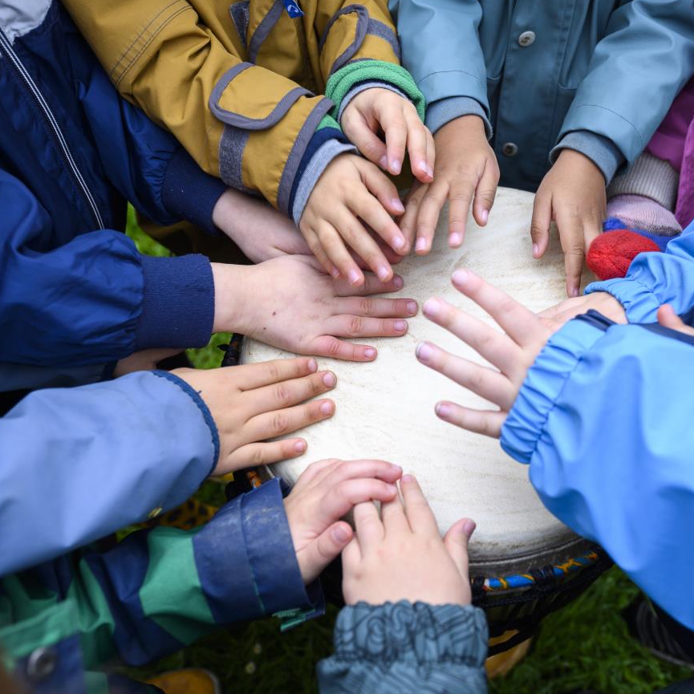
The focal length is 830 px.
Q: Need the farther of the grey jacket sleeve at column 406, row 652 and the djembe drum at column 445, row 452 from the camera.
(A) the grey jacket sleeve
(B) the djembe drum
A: B
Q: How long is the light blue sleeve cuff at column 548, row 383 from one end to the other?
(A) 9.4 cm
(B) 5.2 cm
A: A
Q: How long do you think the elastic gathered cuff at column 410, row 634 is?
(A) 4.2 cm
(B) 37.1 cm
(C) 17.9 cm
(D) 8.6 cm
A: D
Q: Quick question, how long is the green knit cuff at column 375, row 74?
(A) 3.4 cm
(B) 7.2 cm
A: B
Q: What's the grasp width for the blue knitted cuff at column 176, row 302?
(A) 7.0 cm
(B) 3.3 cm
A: A
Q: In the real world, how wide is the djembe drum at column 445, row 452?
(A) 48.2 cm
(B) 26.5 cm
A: B
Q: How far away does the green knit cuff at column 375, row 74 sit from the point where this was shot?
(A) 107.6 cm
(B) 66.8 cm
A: B
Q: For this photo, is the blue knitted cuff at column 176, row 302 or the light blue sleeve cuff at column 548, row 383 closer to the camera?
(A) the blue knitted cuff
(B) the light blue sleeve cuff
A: B
